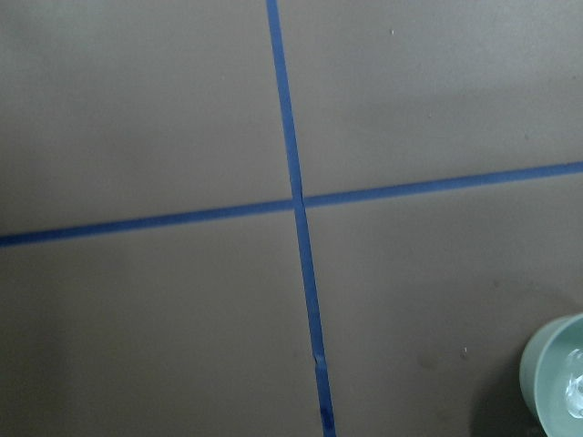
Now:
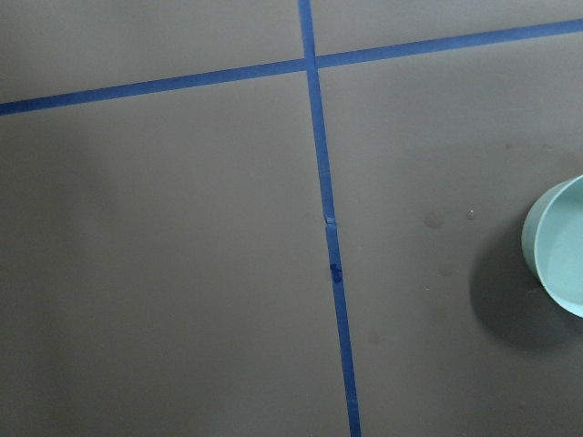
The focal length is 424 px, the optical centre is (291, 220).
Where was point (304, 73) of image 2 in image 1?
[292, 212]
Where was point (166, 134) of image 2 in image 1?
[153, 270]
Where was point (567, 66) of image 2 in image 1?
[543, 208]
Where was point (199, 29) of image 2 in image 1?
[192, 171]
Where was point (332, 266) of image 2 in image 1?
[323, 410]
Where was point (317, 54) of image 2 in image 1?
[304, 195]
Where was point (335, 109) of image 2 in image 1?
[323, 247]
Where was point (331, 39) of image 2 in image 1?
[318, 182]
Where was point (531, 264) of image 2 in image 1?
[532, 410]
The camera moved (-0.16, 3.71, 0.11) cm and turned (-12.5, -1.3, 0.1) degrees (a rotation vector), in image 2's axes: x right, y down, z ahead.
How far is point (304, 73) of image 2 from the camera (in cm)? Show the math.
In image 1: (292, 212)
Lens distortion: small
Corrected for the turn = (292, 212) rotated by (12.5, 1.3, -0.1) degrees = (302, 118)
Parallax in y = 118 - 73 = 45 px
Pixels from centre = 118 - 220 = -102 px
Depth = (focal length * move down - pixels from centre * move ahead) / parallax = (424 * 3.71 - (-102) * 0.11) / 45 = (1573.04 - (-11.22)) / 45 = 1584.26 / 45 = 35.2 cm
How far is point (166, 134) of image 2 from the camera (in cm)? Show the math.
In image 1: (153, 270)
Lens distortion: small
Corrected for the turn = (153, 270) rotated by (12.5, 1.3, -0.1) degrees = (164, 177)
Parallax in y = 177 - 134 = 43 px
Pixels from centre = 177 - 220 = -43 px
Depth = (focal length * move down - pixels from centre * move ahead) / parallax = (424 * 3.71 - (-43) * 0.11) / 43 = (1573.04 - (-4.73)) / 43 = 1577.77 / 43 = 36.7 cm
